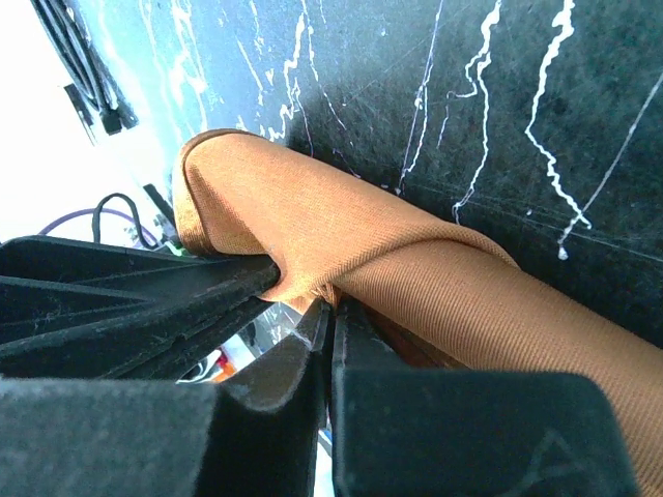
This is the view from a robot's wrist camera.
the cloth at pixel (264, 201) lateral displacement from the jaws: 1.7 centimeters to the left
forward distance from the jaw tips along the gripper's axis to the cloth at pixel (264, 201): 0.6 centimeters
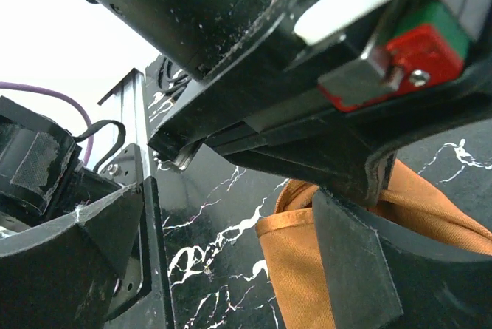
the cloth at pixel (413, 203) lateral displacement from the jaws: 8.3 centimeters to the right
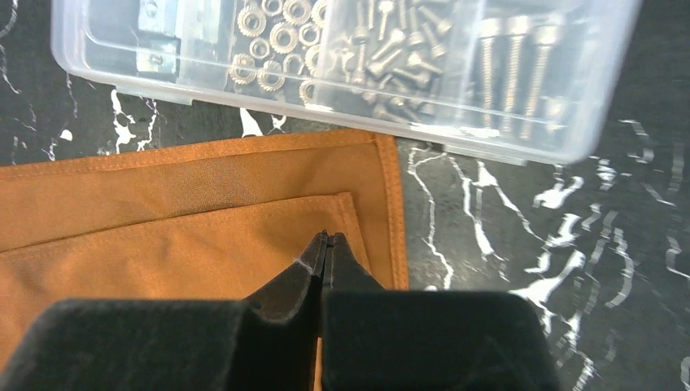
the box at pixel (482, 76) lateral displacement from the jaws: 7.0 centimeters to the right
